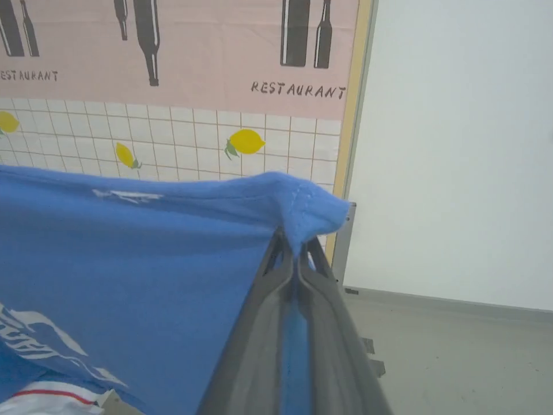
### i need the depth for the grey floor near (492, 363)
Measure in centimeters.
About 68.4 cm.

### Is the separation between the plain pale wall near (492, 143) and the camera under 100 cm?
Yes.

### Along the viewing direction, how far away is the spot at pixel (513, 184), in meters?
About 0.615 m.

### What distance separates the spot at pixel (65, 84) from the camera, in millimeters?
About 540 mm.

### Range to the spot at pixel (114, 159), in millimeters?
About 591 mm.

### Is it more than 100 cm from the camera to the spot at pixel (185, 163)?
No.

